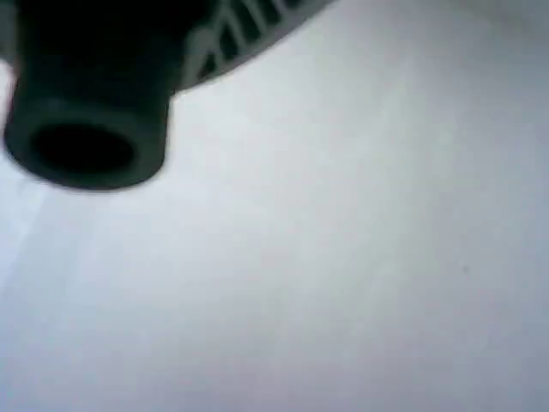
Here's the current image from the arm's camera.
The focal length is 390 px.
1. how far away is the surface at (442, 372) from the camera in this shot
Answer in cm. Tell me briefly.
Looking through the camera, the surface at (442, 372) is about 25.1 cm away.
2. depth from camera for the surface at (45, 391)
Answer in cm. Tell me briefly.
The depth of the surface at (45, 391) is 22.6 cm.
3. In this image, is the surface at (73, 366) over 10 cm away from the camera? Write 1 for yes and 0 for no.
1
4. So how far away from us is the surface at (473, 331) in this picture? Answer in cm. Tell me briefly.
Seen from the camera, the surface at (473, 331) lies at a depth of 25.0 cm.
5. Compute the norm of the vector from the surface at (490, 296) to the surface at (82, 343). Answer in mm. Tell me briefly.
From the surface at (490, 296) to the surface at (82, 343) it is 252 mm.
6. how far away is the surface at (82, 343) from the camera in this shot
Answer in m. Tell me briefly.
Looking through the camera, the surface at (82, 343) is about 0.226 m away.
